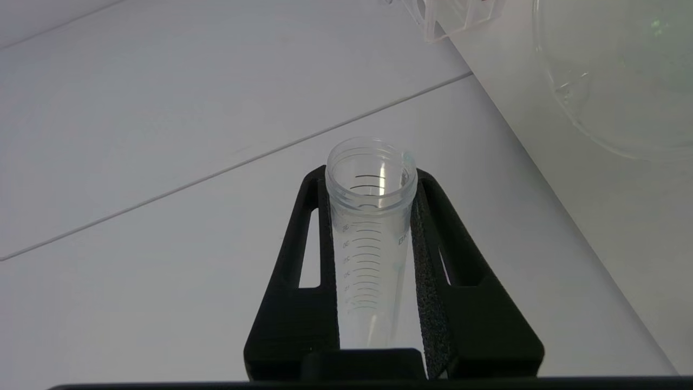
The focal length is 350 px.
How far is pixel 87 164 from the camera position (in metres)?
0.452

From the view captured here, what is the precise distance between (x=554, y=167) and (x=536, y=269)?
0.111 m

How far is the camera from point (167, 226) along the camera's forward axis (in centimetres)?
41.0

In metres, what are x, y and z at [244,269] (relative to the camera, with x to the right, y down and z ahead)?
(-0.107, 0.084, 0.380)

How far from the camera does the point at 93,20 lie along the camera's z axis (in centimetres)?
54.3

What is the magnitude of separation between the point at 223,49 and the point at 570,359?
0.535 metres

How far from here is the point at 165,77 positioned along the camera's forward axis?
482 mm

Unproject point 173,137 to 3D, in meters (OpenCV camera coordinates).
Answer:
(-0.218, -0.070, 0.448)

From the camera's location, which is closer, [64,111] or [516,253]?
[516,253]

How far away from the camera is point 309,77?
1.489 feet

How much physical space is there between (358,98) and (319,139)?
0.072 meters

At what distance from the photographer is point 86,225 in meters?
0.423

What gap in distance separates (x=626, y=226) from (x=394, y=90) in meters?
0.274

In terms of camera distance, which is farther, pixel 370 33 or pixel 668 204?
pixel 370 33

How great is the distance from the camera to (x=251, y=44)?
1.580 feet

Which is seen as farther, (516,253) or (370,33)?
(370,33)

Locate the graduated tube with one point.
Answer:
[371, 239]

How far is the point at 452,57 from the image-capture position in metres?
0.439
